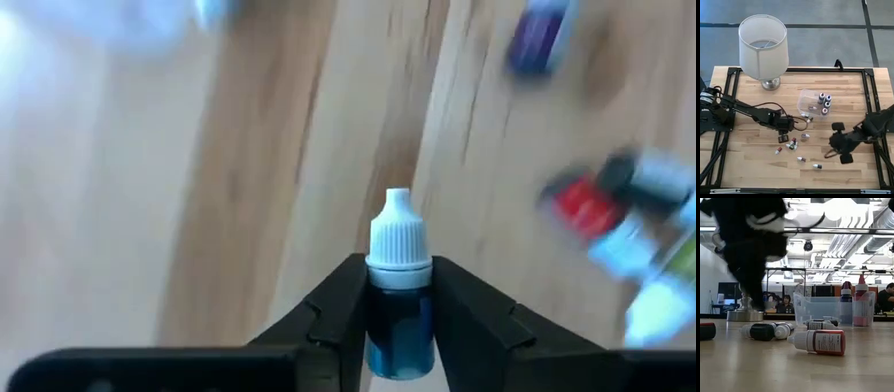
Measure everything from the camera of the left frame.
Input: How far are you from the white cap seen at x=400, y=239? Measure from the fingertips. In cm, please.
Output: roughly 2.0 cm
